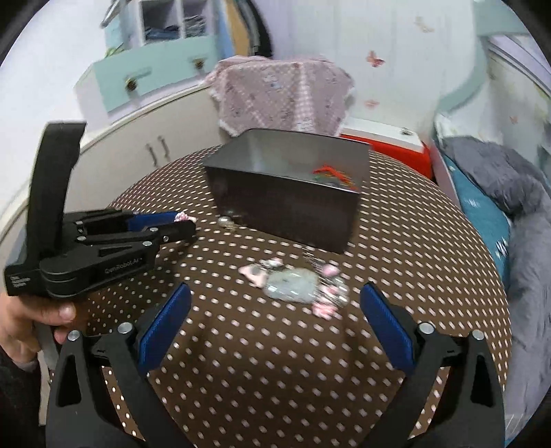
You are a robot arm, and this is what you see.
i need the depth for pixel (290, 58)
1182 mm from the camera.
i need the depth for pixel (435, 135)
1044 mm from the camera.
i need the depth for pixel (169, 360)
120 mm from the camera.
